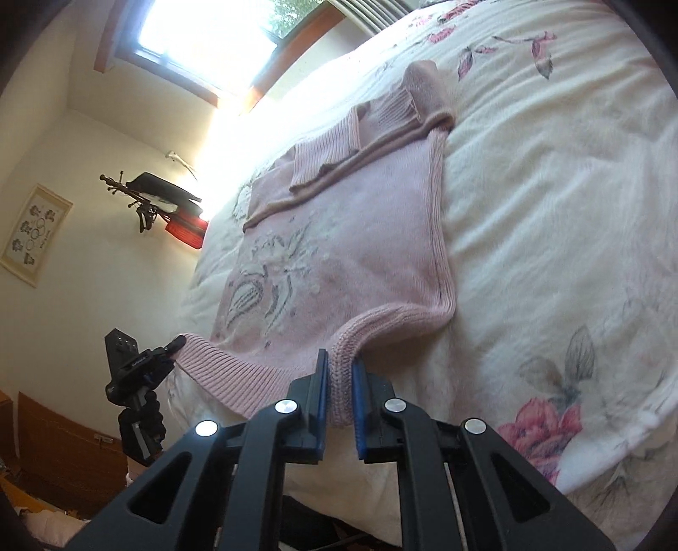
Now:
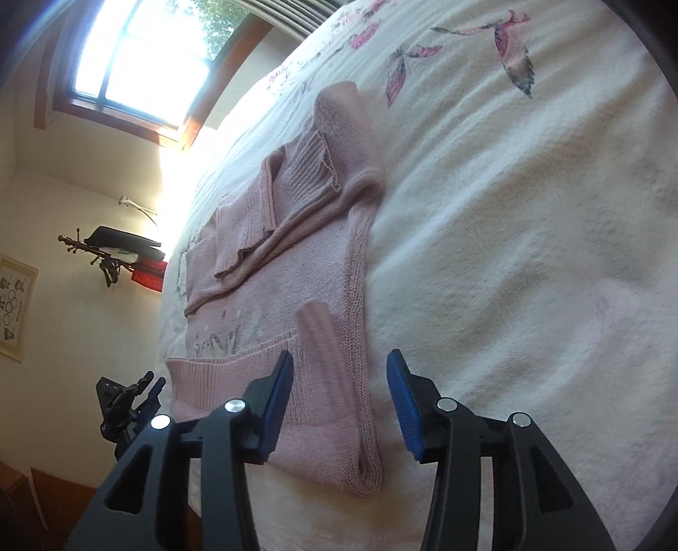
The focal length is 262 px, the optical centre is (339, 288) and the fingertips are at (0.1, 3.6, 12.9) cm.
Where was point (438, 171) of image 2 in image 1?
[491, 110]
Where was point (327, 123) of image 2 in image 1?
[414, 83]
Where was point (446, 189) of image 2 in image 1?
[495, 118]
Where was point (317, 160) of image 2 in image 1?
[404, 105]
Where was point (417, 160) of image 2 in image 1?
[477, 108]
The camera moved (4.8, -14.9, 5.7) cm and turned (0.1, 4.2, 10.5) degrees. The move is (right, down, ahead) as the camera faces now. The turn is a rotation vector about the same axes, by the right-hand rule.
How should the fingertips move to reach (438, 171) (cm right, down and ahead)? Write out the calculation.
In image 1: (491, 110)
Lens distortion: too large to triangulate
Estimated depth ≈ 16.6 cm
Right of the camera ≈ 7.1 cm
Down from the camera ≈ -8.4 cm
Offset = (right, down, depth) − fingertips = (7.1, -8.4, 16.6) − (0.1, 3.6, 12.9) = (7.0, -12.0, 3.7) cm
Would closing now pinch that exact spot? no
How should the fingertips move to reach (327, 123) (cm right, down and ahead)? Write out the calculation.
In image 1: (414, 83)
Lens distortion: too large to triangulate
Estimated depth ≈ 25.5 cm
Right of the camera ≈ -1.4 cm
Down from the camera ≈ -18.8 cm
Offset = (right, down, depth) − fingertips = (-1.4, -18.8, 25.5) − (0.1, 3.6, 12.9) = (-1.5, -22.4, 12.6) cm
Would closing now pinch that exact spot? no
